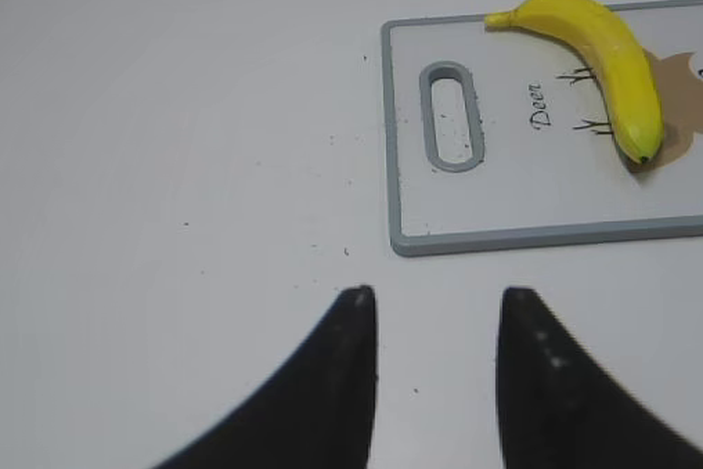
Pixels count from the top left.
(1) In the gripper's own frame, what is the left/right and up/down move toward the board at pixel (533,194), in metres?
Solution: 0.065 m right; 0.099 m down.
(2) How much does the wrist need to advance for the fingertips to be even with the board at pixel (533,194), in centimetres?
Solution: 29.5 cm.
